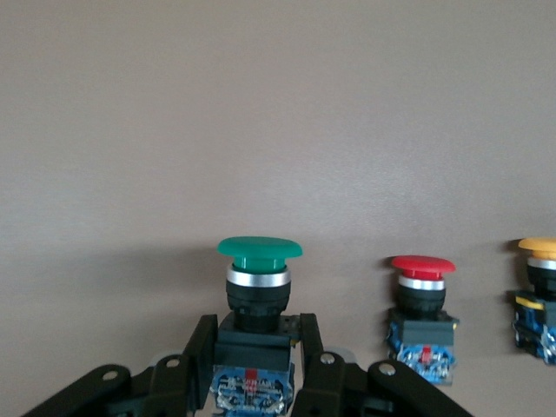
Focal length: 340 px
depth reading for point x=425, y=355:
21 centimeters
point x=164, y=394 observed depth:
9 centimeters
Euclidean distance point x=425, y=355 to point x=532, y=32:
24 centimeters
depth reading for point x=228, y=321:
15 centimeters
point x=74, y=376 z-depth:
24 centimeters
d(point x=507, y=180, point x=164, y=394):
25 centimeters
